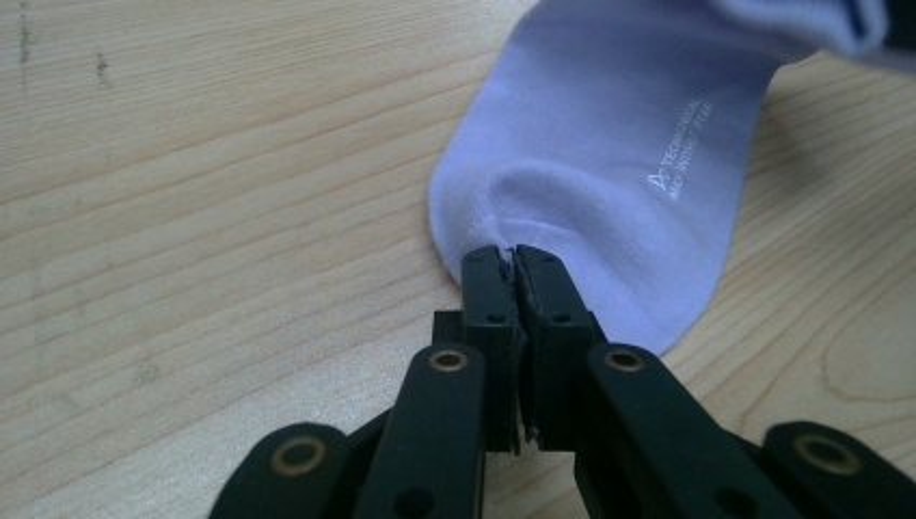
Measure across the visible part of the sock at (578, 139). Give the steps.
Actual size ~ 8.1 cm
Edge pixels: (478, 98), (738, 204)
Size in pixels = sqrt((738 - 478)**2 + (204 - 98)**2) = 281 px
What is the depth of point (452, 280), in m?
0.114
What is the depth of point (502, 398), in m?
0.076
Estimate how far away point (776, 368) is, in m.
0.114
